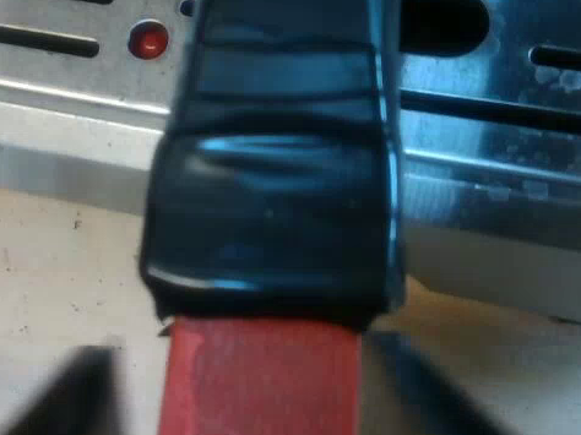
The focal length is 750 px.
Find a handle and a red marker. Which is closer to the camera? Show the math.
Handle: at (273, 178), depth ~ 8.0 cm
Red marker: at (148, 41), depth ~ 19.6 cm
Compare the depths: 8.0 < 19.6
Closer to the camera: handle
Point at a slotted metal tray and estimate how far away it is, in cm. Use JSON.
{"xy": [519, 118], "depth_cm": 17.7}
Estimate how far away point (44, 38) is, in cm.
20.0
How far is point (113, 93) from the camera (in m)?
0.19
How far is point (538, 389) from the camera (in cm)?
21.5
